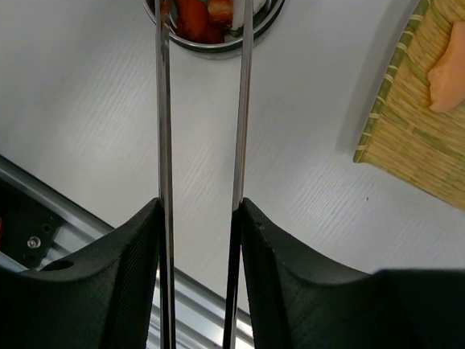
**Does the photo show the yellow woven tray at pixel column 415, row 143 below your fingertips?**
no

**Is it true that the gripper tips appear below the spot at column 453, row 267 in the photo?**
no

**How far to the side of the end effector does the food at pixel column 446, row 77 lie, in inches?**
right 8.1

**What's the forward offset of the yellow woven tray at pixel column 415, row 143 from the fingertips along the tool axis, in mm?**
105

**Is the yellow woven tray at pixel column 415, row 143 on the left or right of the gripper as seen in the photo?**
right

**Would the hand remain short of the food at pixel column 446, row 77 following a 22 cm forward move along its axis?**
no

